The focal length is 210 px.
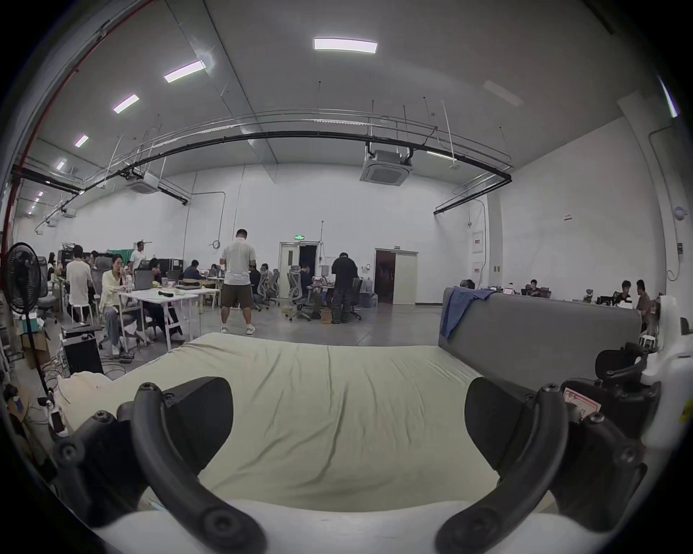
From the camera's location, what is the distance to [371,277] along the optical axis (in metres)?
7.368

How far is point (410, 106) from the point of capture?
377.1 cm

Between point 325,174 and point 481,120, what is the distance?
5.730 metres

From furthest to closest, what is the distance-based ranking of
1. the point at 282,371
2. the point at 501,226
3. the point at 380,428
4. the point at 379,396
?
the point at 501,226
the point at 282,371
the point at 379,396
the point at 380,428

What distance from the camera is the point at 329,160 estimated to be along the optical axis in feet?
22.745

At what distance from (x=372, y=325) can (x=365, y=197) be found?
16.770 feet

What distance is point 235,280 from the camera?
286.1 centimetres

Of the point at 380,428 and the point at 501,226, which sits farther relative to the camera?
the point at 501,226

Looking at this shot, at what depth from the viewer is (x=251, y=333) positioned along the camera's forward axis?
3065 mm

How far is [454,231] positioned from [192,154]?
10988 mm

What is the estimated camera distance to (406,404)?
0.788 meters

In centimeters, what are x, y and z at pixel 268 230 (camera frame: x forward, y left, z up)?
(715.1, 289.8, 176.0)

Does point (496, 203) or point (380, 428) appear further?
point (496, 203)

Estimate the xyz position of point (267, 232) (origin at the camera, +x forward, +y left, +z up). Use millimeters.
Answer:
(7148, 2922, 1692)

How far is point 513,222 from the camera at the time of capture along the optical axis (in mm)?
5815

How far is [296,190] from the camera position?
7.216 metres

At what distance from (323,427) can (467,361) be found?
1.042 m

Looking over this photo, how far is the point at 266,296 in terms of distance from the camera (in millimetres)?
5168

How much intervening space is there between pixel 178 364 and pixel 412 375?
1370 mm

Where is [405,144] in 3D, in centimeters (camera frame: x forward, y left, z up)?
(339.1, -115.8, 262.2)

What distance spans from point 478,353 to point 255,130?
6.694 m

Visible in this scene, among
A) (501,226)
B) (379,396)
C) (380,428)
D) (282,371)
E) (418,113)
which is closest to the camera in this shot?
(380,428)

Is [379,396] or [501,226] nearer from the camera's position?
[379,396]
